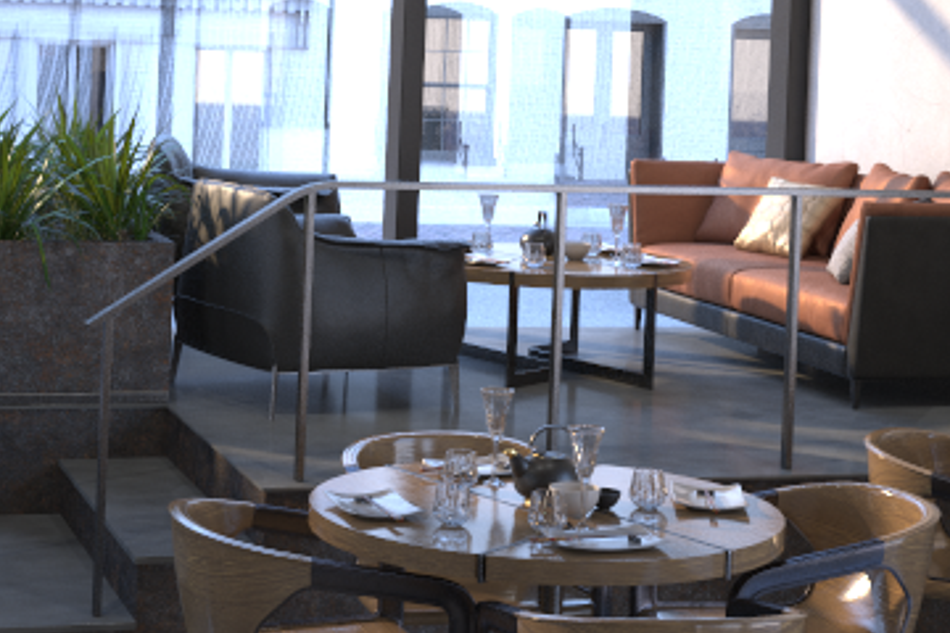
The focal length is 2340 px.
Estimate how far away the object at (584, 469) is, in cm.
515.9
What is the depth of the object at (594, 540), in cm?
501.1
